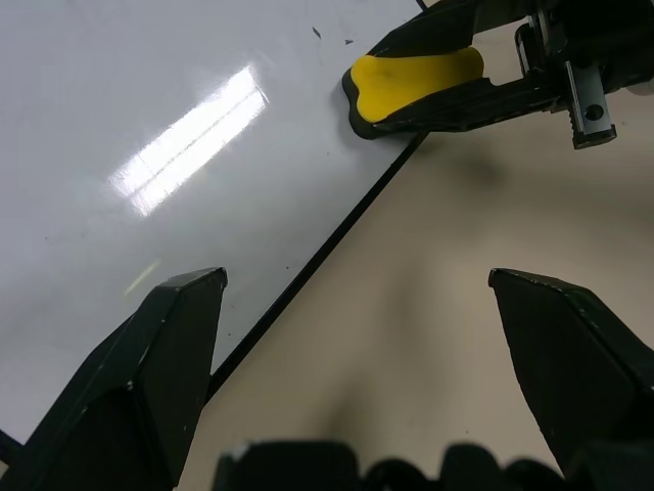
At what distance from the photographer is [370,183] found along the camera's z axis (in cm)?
19.1

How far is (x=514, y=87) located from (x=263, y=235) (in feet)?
0.385

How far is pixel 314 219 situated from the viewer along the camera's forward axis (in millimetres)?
172

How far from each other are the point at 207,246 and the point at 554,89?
0.482 feet

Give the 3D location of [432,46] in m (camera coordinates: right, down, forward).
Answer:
(0.047, -0.090, 0.179)

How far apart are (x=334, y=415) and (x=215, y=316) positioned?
6.4cm

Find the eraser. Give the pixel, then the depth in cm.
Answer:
[414,76], 17.9 cm

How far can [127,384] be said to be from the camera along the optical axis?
0.058 meters

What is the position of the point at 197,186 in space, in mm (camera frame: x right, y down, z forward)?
(-47, -22, 147)

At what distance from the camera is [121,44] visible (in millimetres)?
140

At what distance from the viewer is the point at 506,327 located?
0.320 ft

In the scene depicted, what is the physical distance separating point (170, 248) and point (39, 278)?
39 mm

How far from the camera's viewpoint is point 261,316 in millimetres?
153

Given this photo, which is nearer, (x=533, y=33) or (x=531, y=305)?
(x=531, y=305)

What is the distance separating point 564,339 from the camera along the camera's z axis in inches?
2.90

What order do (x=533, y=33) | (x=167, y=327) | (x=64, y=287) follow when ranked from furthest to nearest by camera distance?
1. (x=533, y=33)
2. (x=64, y=287)
3. (x=167, y=327)

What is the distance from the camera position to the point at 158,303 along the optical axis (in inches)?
2.83

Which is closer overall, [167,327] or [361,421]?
[167,327]
